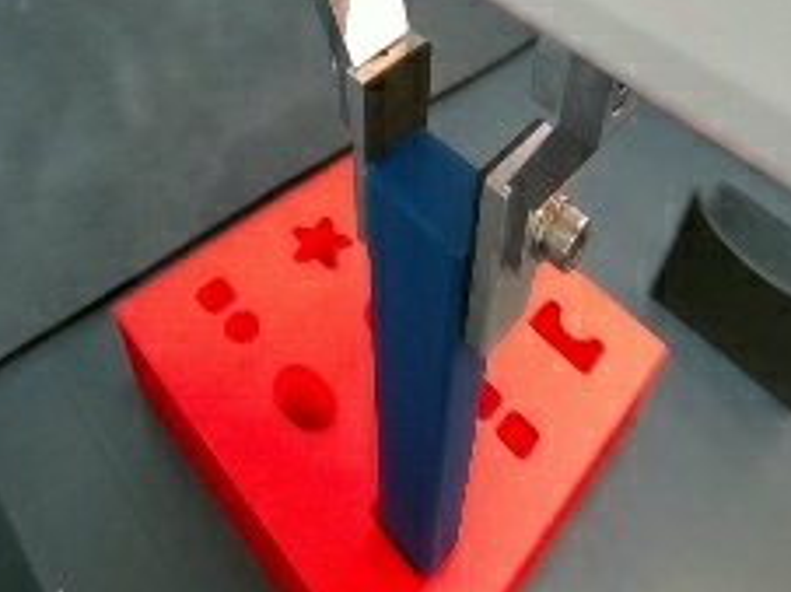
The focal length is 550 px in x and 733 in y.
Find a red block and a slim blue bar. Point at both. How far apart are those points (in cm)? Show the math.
Red block: at (253, 348), depth ≈ 29.7 cm
Slim blue bar: at (421, 194), depth ≈ 13.2 cm
Gap in the image plane ≈ 8.8 cm
Depth gap = 29.7 − 13.2 = 16.5 cm
Distance = √(gap in the image plane² + depth gap²) = √(8.8² + 16.5²) = 18.7 cm
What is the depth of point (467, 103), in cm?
54.3
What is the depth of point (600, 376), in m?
0.311
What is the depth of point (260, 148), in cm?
42.4
